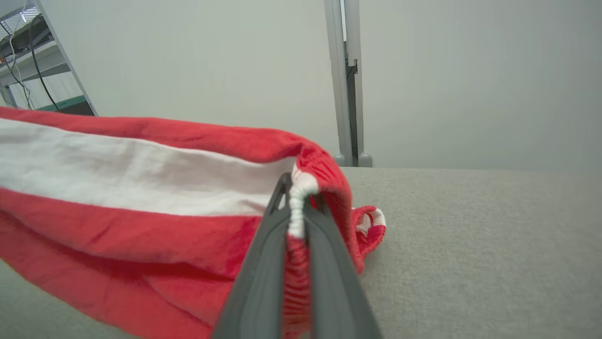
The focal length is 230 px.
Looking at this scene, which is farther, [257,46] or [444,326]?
[257,46]

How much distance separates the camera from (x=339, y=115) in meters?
0.636

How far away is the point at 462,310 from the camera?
0.540 feet

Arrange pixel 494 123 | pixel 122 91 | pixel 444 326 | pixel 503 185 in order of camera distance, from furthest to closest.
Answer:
pixel 122 91, pixel 494 123, pixel 503 185, pixel 444 326

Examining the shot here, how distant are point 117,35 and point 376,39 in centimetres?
79.7

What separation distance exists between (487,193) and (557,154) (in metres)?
0.452

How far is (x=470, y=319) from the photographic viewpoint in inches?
6.25

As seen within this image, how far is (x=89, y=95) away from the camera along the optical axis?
2.858ft

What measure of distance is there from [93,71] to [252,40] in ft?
2.207

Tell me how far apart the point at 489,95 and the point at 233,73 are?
648 mm

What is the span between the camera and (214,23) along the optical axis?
0.612 metres

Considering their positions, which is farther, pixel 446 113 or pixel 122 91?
pixel 122 91

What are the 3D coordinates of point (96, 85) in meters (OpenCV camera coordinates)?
(-0.780, -0.307, 0.851)

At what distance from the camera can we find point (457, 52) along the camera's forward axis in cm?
48.8

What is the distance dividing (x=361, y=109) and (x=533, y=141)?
1.341ft

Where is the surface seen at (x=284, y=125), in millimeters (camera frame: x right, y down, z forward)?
(-47, -125, 695)

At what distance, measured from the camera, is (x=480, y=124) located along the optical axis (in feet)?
1.775

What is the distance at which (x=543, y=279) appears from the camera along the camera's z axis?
0.172 meters

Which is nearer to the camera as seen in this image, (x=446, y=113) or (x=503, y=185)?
(x=503, y=185)

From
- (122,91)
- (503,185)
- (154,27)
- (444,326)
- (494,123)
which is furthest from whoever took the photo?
(122,91)

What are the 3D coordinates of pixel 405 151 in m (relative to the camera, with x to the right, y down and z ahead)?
(0.291, -0.041, 0.632)

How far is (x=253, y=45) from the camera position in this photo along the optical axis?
1.998 ft

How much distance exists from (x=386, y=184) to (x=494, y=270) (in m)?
0.162
